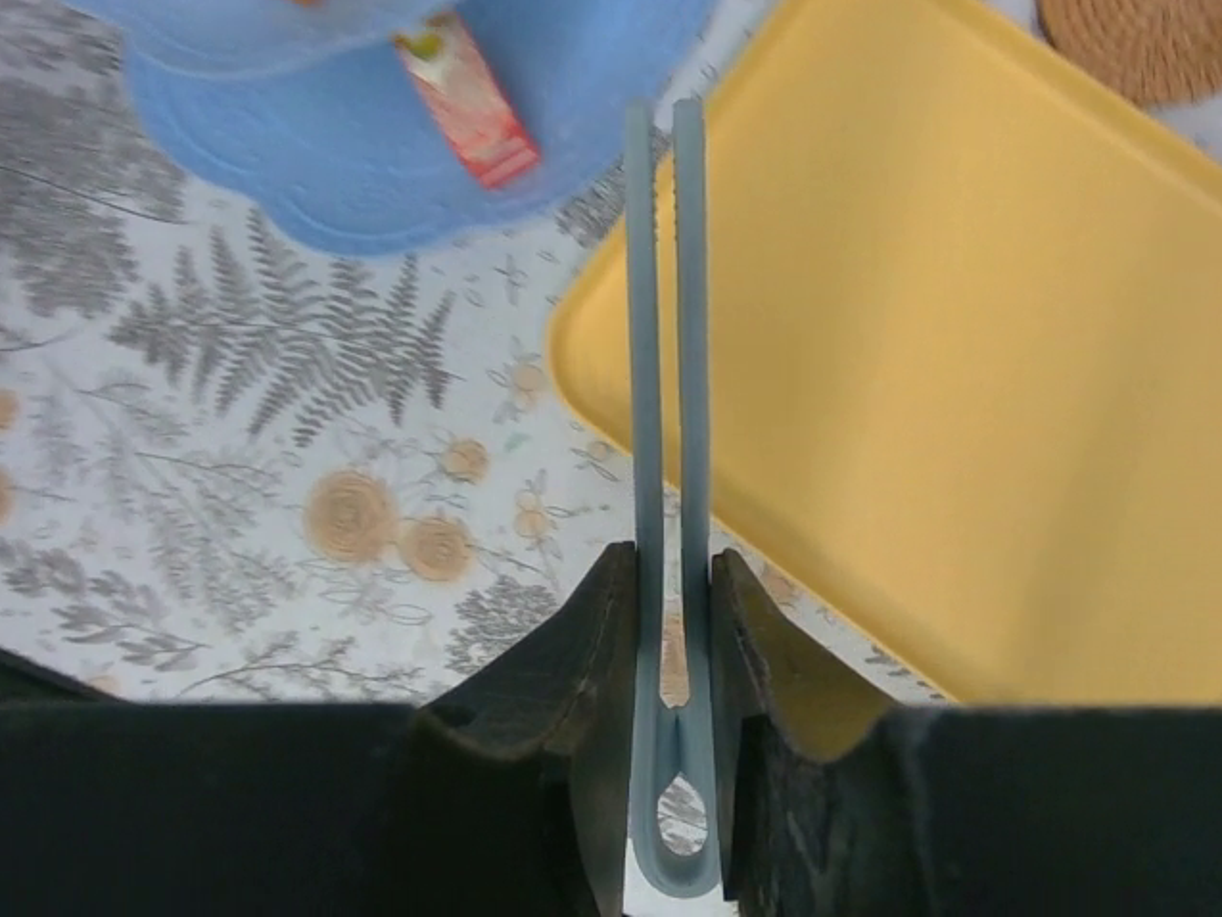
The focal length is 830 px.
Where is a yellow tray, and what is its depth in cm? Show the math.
Position in the image: (1098, 423)
Edges: (854, 622), (1183, 141)
Apparent size = √((1183 - 854)² + (622 - 141)²) = 583 px
True size ≈ 22.3 cm
Depth = focal length × true size / apparent size = 830 × 22.3 / 583 = 31.7 cm
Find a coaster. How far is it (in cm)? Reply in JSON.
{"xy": [1165, 45], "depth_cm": 31.7}
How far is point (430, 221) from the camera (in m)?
0.33
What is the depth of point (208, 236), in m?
0.36
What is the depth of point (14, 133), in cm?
36.8
